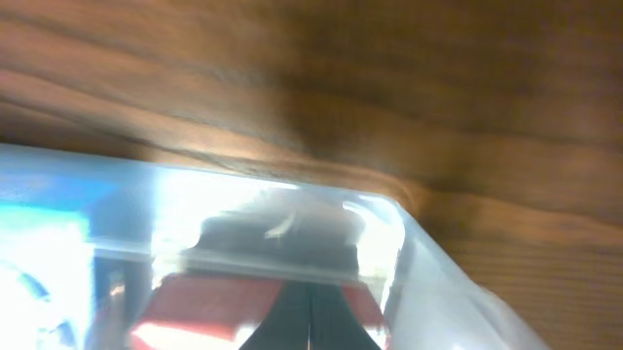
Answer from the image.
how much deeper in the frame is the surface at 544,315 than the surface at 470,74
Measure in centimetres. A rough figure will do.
4
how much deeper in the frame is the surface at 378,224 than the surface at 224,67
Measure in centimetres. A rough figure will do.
2
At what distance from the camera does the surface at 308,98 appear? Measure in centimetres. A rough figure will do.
12
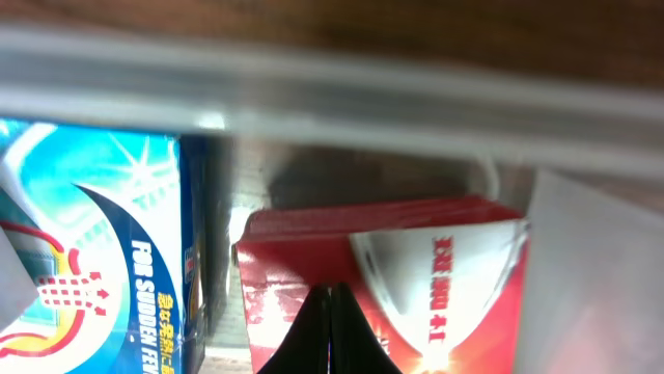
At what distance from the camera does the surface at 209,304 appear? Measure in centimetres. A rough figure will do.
14
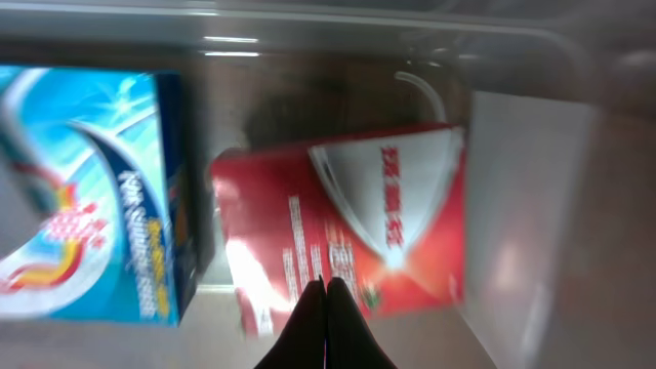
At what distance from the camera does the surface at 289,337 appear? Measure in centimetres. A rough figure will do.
6
